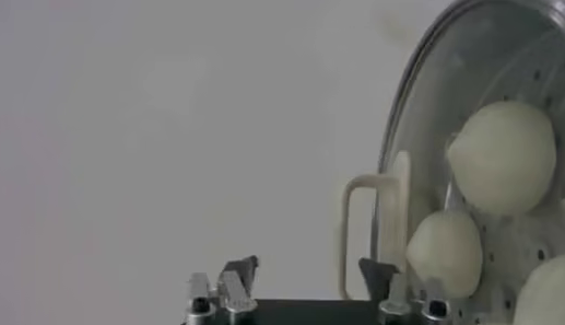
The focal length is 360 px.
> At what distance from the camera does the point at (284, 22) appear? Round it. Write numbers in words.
fifty-nine centimetres
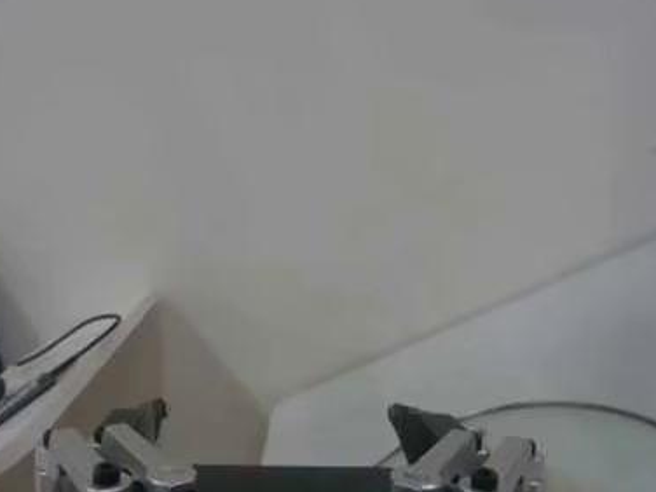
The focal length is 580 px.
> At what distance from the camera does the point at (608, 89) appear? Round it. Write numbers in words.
sixty-three centimetres
